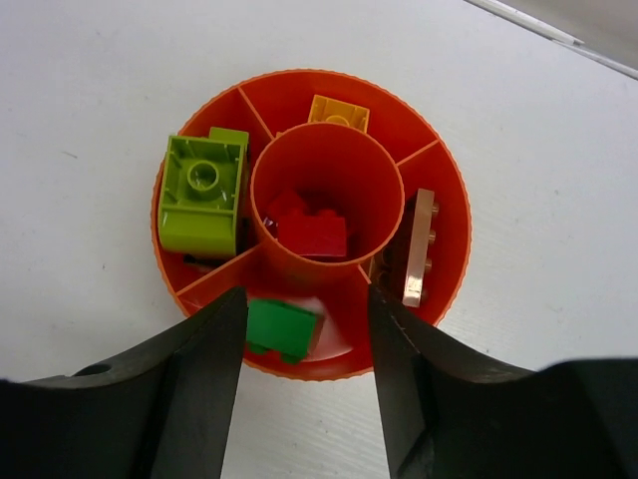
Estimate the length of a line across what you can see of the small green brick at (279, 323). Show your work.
True size ≈ 2.2 cm
Opposite edges: (272, 350), (285, 304)
Size in pixels = √((285 - 272)² + (350 - 304)²) = 48 px
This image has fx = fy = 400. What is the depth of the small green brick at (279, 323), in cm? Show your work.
Depth = focal length × true size / size in pixels = 400 × 2.2 / 48 = 18.3 cm
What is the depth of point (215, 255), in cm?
17.2
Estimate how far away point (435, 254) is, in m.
0.205
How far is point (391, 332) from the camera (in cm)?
9.9
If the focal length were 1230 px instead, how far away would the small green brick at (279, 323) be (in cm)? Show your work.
Depth = focal length × true size / size in pixels = 1230 × 2.2 / 48 = 56.4 cm
